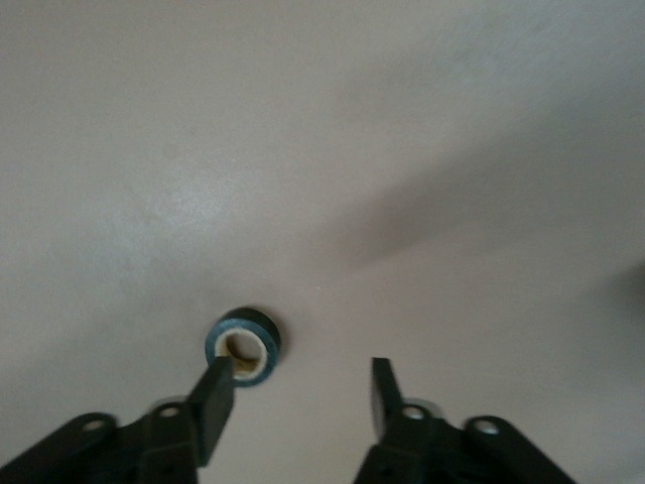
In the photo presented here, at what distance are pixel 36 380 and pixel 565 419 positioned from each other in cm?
40.7

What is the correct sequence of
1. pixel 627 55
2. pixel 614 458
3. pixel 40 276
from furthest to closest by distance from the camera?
pixel 614 458, pixel 40 276, pixel 627 55

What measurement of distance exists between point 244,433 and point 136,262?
156mm

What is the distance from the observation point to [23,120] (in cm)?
25.0

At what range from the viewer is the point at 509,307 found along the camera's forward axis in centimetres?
27.2

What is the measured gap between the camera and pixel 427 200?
0.255 meters

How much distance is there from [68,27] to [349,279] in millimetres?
235

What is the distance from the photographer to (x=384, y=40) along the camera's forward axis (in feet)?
0.759

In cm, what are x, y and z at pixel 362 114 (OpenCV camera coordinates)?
(2.3, -8.2, 24.3)

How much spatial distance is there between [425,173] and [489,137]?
45mm

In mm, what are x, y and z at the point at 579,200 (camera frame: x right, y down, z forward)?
(165, -30, 252)

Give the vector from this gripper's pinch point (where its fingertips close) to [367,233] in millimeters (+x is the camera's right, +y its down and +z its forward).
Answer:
(38, -71, 98)

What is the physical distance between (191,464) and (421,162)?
0.698ft

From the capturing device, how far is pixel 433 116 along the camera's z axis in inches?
9.51

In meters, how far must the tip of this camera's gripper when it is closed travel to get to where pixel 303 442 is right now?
0.169

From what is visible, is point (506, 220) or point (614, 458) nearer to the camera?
point (506, 220)

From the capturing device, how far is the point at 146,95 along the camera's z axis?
24.4cm

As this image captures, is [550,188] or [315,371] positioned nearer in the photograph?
[550,188]

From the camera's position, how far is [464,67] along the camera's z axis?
0.767 feet

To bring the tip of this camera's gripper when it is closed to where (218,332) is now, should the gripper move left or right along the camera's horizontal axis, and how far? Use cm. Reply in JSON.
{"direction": "left", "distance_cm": 6.4}

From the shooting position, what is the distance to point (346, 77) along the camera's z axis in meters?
0.237

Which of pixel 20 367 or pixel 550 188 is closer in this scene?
pixel 550 188

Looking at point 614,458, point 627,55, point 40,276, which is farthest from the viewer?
point 614,458

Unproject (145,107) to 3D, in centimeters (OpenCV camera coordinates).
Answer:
(-11.4, -8.8, 24.5)

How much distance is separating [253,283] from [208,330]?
5.1cm

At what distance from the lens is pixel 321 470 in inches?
12.30

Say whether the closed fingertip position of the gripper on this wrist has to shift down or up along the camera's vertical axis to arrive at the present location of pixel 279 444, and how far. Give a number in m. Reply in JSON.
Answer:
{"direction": "down", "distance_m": 0.094}
